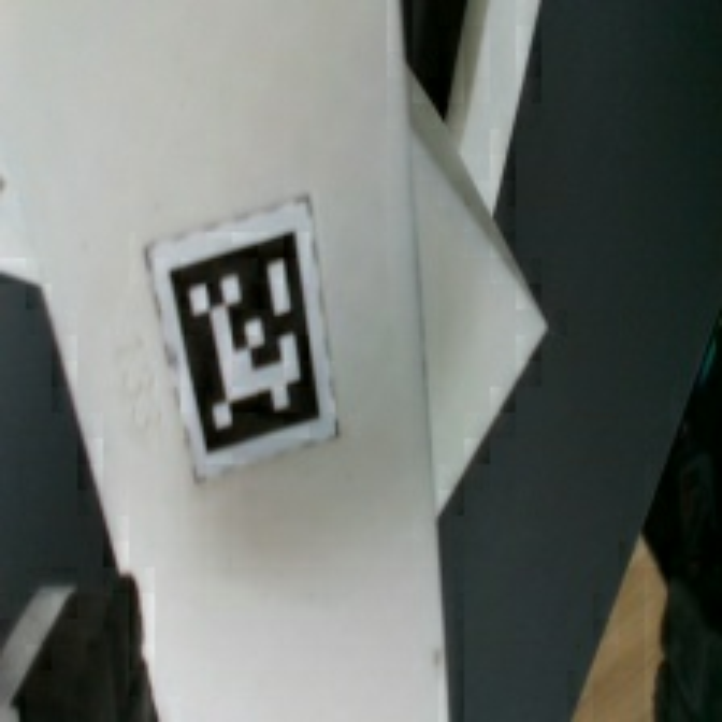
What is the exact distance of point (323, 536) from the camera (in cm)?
9.3

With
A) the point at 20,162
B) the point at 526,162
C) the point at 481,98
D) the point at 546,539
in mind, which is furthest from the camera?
the point at 546,539

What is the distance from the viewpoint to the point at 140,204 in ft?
0.25

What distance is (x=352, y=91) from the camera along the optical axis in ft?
0.24

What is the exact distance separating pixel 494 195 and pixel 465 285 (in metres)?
0.12

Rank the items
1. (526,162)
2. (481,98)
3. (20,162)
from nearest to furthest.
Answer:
(20,162) < (481,98) < (526,162)

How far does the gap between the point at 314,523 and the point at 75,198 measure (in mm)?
48

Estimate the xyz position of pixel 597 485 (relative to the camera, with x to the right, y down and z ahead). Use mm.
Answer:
(139, 44, 308)

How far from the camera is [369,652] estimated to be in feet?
0.33

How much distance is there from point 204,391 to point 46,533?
253 millimetres

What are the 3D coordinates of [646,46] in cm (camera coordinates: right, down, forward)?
(13.4, -8.3, 24.5)

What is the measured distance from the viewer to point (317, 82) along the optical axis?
7.4 centimetres

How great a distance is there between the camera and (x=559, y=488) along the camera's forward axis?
0.31 m

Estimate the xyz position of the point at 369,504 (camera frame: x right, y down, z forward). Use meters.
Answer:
(0.001, 0.015, 0.092)

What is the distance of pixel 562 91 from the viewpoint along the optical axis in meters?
0.25

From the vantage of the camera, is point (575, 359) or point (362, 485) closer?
point (362, 485)

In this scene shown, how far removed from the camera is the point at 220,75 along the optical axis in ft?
0.24

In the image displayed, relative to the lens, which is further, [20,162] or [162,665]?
[162,665]

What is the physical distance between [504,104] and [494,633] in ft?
0.66

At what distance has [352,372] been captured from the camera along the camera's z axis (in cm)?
8.5

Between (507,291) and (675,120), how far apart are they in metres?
0.19

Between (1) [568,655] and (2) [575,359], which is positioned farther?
(1) [568,655]
